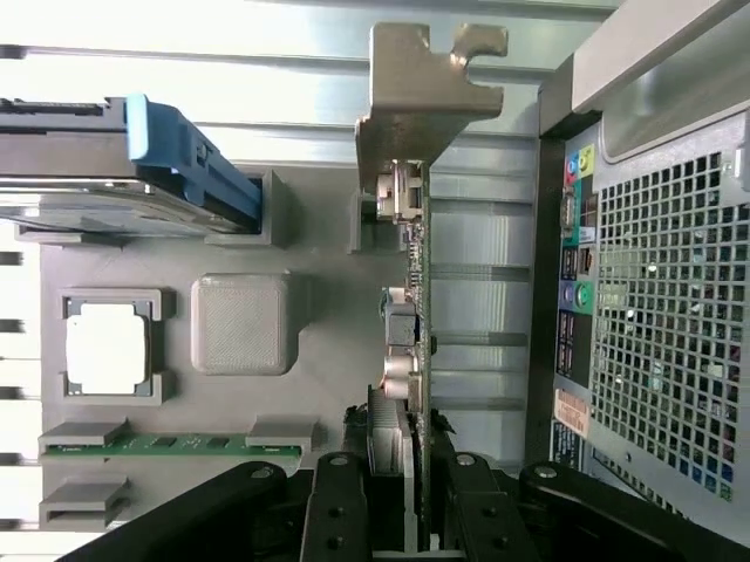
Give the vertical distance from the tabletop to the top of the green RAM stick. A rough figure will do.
2 cm.
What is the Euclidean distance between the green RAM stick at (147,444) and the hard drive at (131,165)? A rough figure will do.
19 cm.
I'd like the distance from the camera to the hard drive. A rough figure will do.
12 cm.
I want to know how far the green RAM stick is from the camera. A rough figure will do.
25 cm.
